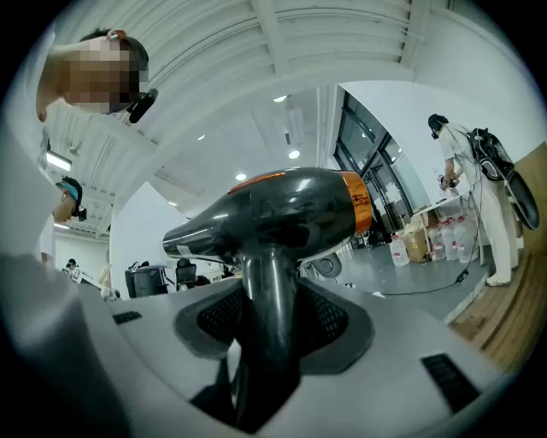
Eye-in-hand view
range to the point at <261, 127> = 474 centimetres
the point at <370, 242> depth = 429 centimetres
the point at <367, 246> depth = 456 centimetres
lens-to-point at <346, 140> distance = 454 centimetres
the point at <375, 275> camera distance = 180 centimetres
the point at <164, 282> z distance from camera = 174 centimetres
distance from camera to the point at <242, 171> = 711 centimetres
